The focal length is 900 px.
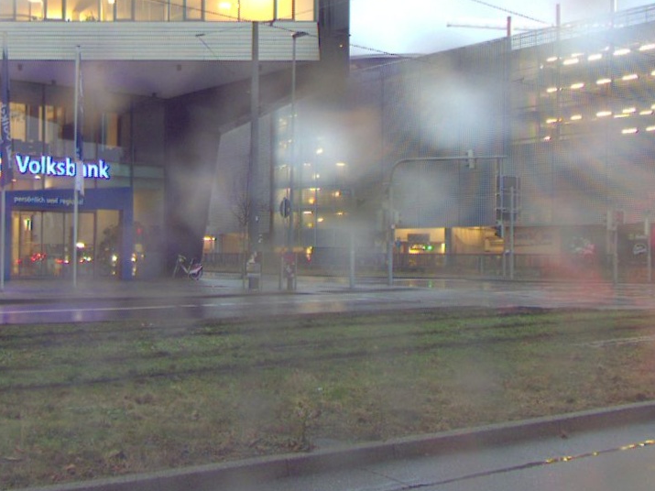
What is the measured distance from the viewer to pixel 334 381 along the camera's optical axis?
889 cm

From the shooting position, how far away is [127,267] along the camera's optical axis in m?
38.4

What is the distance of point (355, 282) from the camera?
106ft

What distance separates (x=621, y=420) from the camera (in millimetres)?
8500

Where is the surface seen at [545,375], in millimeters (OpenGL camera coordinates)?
(2215, -1317, -10378)

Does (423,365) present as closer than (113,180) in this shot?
Yes

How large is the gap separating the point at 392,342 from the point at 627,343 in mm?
3268

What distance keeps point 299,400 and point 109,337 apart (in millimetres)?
5928

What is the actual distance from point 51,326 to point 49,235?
98.0 ft

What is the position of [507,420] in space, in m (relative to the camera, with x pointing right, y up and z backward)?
(1.48, -1.44, -8.32)

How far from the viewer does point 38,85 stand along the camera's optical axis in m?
38.9

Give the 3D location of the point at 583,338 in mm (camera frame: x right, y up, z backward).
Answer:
(3670, -1335, -14720)

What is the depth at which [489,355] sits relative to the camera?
1206cm

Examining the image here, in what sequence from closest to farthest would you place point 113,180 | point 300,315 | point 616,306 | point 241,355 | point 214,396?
point 214,396 → point 241,355 → point 300,315 → point 616,306 → point 113,180

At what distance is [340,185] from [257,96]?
4.53 metres

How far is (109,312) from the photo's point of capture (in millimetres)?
17097

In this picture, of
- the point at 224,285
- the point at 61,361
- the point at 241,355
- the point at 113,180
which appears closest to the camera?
the point at 61,361

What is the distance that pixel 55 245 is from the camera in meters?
43.3

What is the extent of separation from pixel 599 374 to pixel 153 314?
9155mm

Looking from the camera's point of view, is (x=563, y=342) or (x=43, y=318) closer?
(x=563, y=342)

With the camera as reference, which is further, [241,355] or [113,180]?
[113,180]

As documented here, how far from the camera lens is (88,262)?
1559 inches

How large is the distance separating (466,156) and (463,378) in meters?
34.6
